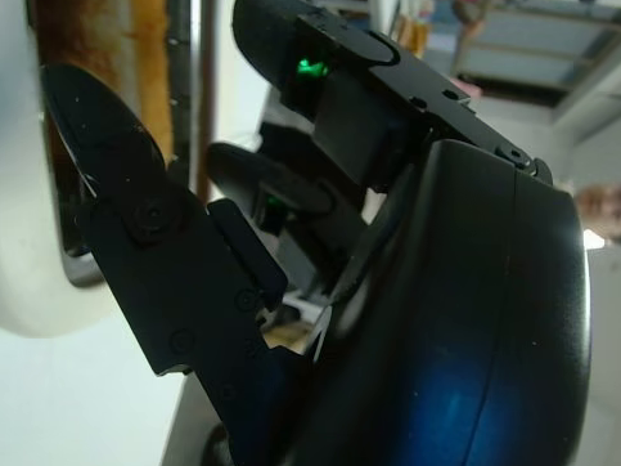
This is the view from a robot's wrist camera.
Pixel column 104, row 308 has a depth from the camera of 14.5 centimetres.
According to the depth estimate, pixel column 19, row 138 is 10.2 centimetres from the camera.
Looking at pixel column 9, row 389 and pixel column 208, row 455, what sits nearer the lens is pixel column 9, row 389.
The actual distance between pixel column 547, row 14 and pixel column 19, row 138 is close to 494.7 centimetres.
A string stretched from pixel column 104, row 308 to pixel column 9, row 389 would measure 24.6 centimetres.
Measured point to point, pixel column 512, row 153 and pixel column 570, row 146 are 591.6 centimetres apart.
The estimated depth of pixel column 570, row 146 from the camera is 489.1 centimetres.
